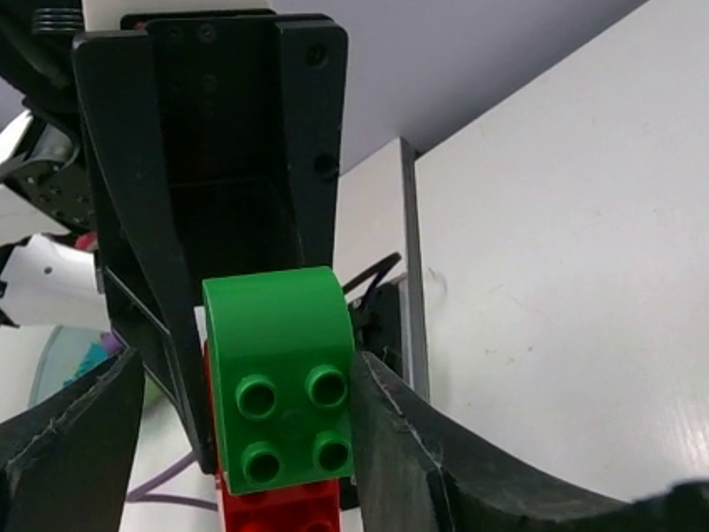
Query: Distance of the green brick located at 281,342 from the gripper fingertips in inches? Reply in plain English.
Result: The gap is 0.4 inches.
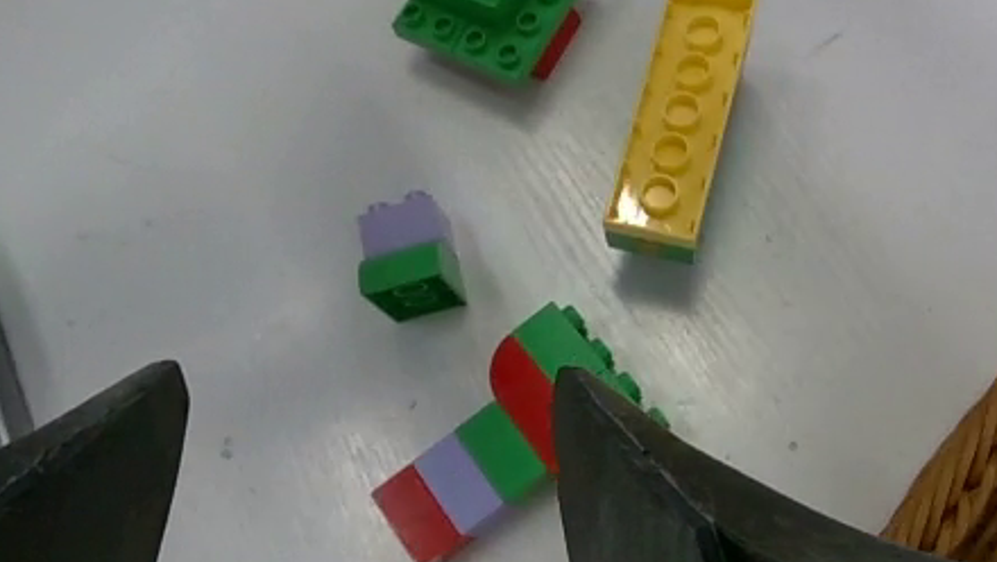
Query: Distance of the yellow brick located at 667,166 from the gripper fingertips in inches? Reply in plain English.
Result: The gap is 7.7 inches.
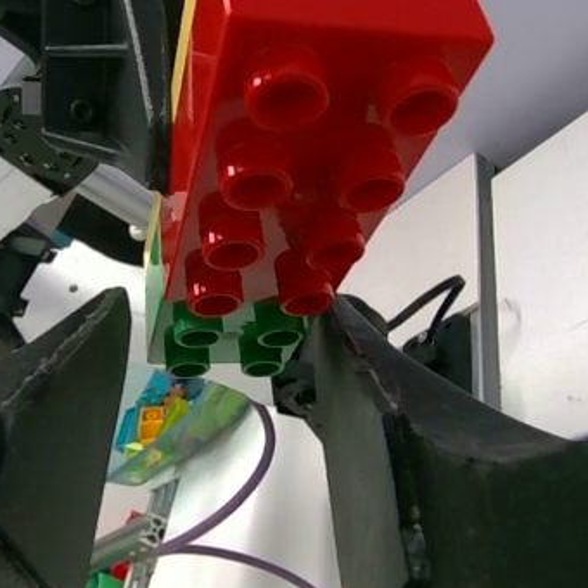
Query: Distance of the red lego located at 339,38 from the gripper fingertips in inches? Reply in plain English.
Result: The gap is 3.4 inches.
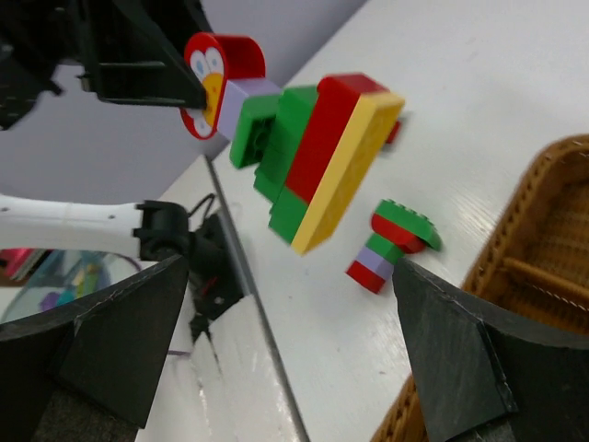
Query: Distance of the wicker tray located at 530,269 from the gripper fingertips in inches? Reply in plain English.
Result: The gap is 8.5 inches.
